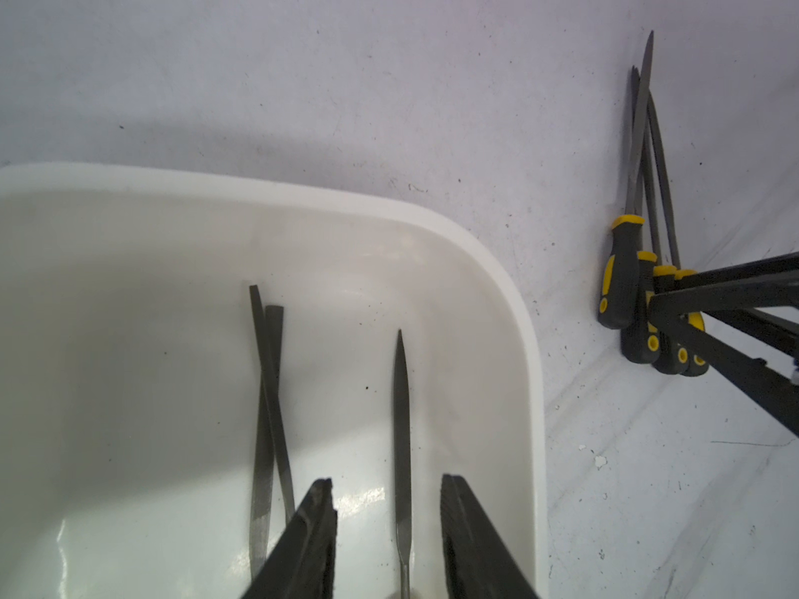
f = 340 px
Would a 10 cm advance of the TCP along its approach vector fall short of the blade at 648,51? Yes.
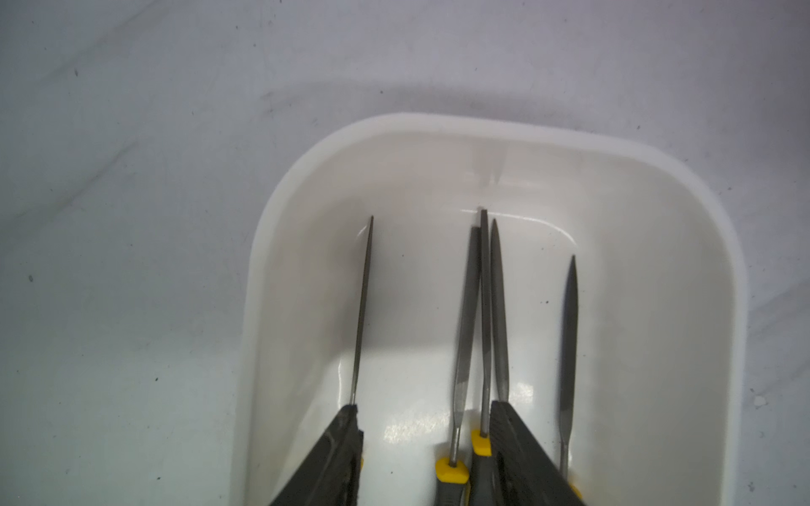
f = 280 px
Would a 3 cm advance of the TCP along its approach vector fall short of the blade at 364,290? Yes.
